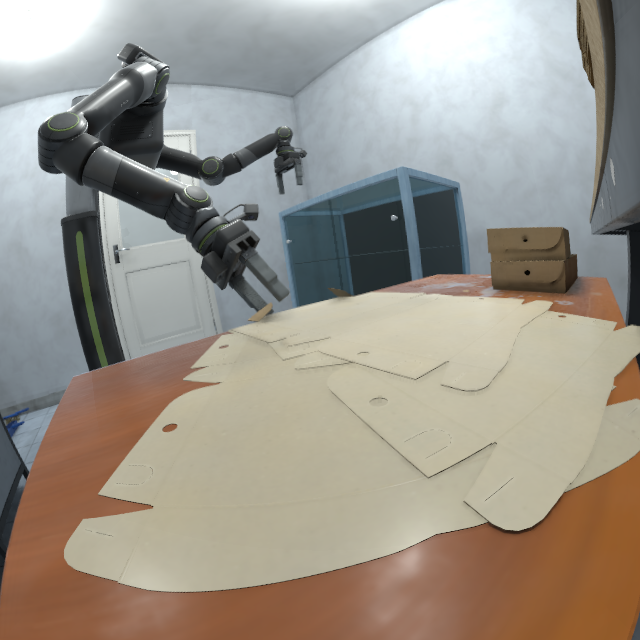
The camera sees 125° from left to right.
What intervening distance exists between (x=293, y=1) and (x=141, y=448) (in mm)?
2507

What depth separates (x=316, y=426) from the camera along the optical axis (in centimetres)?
13.0

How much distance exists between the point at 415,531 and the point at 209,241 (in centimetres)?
41.9

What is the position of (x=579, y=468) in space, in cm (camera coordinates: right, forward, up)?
(8.8, 6.2, -5.0)

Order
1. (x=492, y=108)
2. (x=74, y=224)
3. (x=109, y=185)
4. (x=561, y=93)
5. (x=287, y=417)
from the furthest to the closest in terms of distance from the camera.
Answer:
(x=492, y=108) → (x=561, y=93) → (x=74, y=224) → (x=109, y=185) → (x=287, y=417)

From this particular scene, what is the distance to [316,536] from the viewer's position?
2.71 inches

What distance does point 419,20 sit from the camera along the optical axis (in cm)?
130.9

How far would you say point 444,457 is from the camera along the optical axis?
0.092m

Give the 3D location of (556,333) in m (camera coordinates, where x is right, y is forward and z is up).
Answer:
(0.187, 0.179, -0.011)

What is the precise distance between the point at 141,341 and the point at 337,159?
2338 millimetres

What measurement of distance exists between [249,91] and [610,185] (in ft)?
10.835

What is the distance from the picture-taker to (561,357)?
0.141 metres

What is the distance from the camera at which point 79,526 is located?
6.3cm

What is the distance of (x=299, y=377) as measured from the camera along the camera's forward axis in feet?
0.628

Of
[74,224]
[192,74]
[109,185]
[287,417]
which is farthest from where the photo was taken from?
[192,74]

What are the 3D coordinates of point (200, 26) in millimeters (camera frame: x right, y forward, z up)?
(-866, 1229, 2127)

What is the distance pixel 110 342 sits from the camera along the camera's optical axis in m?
0.643

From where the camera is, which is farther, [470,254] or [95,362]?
[470,254]

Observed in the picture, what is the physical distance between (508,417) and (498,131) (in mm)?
1996

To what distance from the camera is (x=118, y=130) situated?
523 millimetres

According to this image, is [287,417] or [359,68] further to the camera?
[359,68]

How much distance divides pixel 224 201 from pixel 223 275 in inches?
90.57

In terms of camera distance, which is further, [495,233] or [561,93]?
[561,93]
